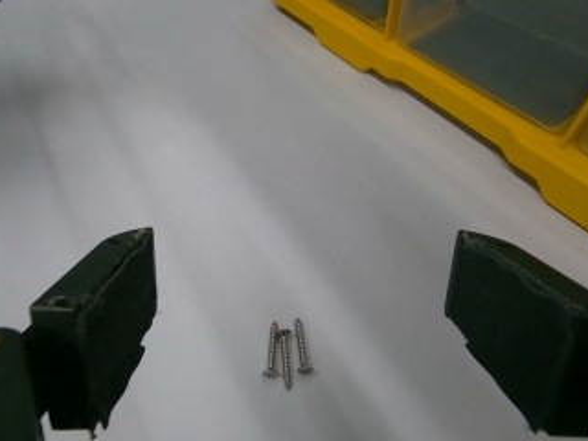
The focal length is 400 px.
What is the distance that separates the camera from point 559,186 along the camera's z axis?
0.199 meters

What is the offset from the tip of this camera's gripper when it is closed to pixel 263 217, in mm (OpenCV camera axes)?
(-17, -8, 105)

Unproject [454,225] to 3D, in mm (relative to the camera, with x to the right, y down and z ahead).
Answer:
(80, 2, 207)

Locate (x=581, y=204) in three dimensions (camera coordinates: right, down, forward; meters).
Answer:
(0.132, -0.007, 0.194)

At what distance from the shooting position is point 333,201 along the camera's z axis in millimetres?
221

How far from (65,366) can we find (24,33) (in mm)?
415

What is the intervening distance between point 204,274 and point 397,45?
0.185 meters

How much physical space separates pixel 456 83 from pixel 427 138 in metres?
0.034

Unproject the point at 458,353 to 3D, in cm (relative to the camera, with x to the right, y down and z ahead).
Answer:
(6.8, 5.5, 17.1)

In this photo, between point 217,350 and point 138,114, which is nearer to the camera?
point 217,350

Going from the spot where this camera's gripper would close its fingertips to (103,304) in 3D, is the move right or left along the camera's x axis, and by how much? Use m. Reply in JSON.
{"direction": "left", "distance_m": 0.034}

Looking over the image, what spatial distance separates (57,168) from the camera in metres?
0.252

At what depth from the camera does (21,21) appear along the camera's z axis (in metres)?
0.368

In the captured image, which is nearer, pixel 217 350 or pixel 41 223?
pixel 217 350

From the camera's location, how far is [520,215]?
8.16 inches

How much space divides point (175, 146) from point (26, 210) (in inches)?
3.93

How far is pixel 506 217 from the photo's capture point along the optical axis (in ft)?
0.679

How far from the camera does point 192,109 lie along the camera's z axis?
0.275 m

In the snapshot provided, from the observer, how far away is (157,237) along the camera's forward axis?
0.215 meters

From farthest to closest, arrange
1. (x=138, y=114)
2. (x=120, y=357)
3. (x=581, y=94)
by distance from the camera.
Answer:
(x=138, y=114), (x=581, y=94), (x=120, y=357)

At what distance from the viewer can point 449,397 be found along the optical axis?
0.531ft

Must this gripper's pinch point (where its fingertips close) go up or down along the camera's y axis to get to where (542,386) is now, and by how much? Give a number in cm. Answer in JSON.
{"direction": "down", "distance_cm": 2.3}

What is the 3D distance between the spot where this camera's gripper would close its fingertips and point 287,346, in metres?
0.080

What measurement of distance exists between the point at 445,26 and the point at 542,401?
20.7 cm

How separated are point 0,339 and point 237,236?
15.5cm

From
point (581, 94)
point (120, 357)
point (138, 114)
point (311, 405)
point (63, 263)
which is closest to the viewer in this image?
point (120, 357)

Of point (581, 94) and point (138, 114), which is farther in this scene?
point (138, 114)
